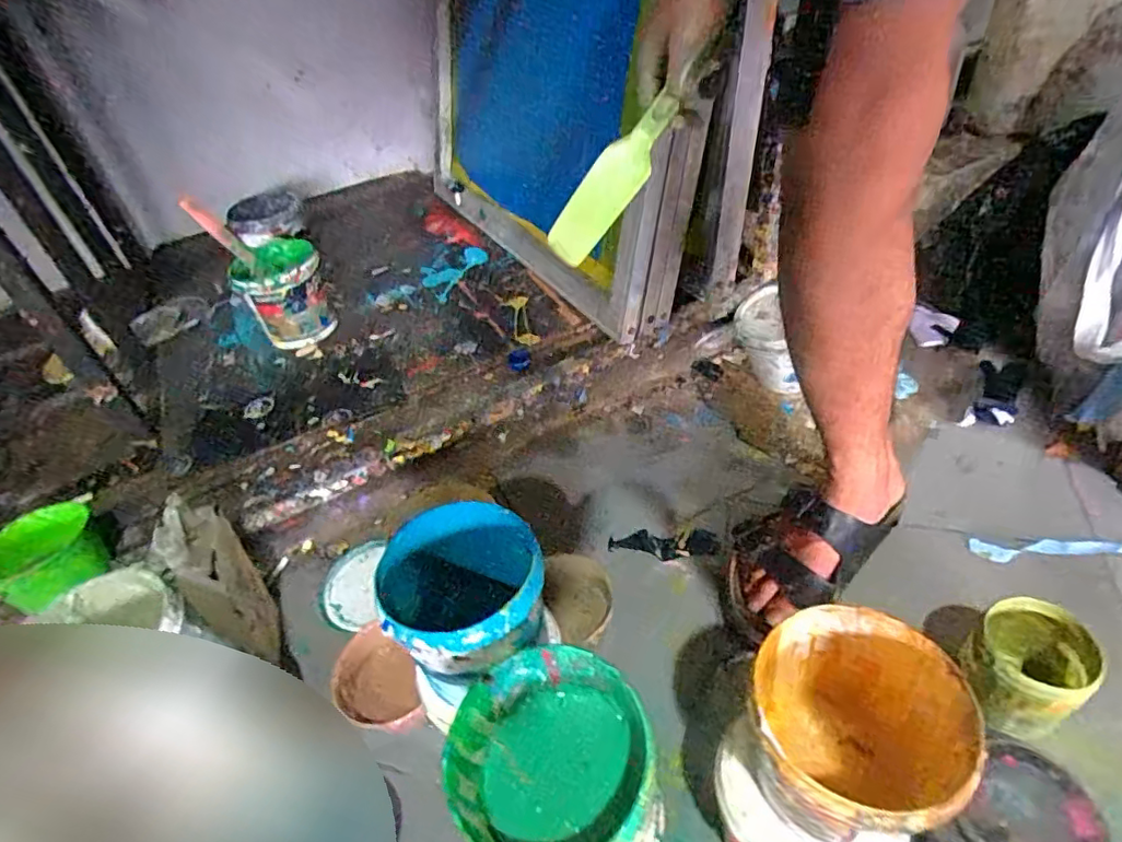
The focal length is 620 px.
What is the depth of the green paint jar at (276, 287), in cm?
95.6
